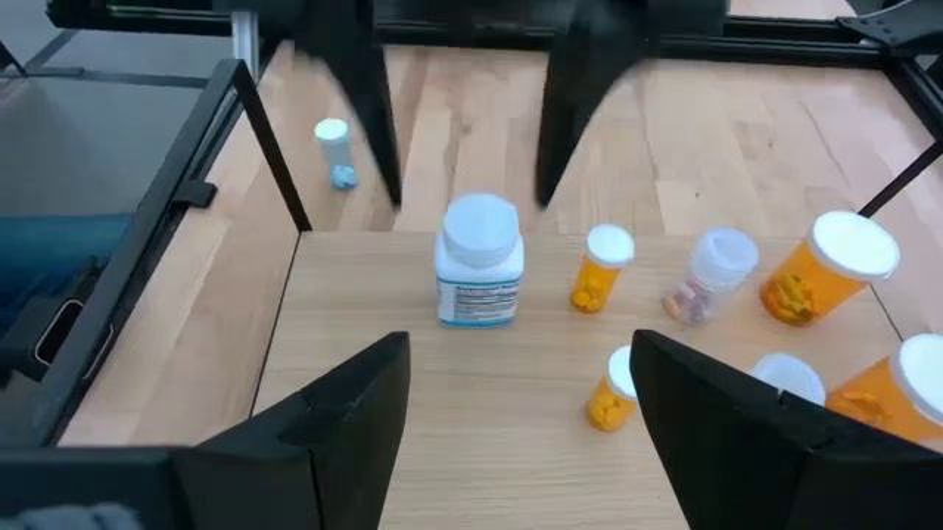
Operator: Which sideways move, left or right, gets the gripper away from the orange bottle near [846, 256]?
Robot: left
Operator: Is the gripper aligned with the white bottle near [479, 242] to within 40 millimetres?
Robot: yep
